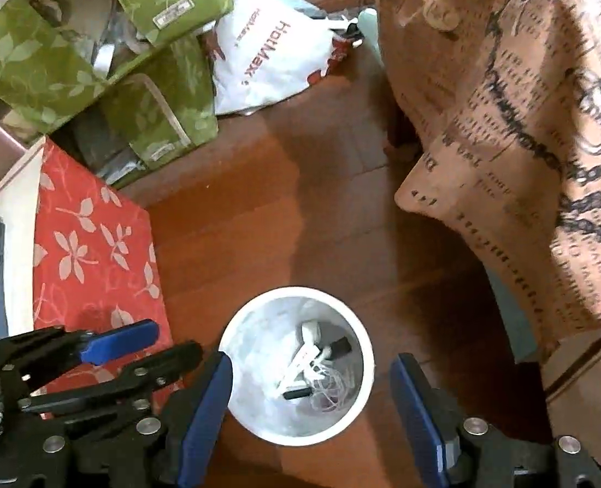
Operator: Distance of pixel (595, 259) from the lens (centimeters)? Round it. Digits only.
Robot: 14
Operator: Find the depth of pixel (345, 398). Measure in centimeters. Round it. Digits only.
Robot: 47
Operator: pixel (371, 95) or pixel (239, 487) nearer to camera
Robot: pixel (239, 487)
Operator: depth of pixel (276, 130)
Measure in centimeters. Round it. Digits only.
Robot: 73
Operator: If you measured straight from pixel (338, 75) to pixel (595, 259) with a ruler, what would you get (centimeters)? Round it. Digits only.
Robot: 74
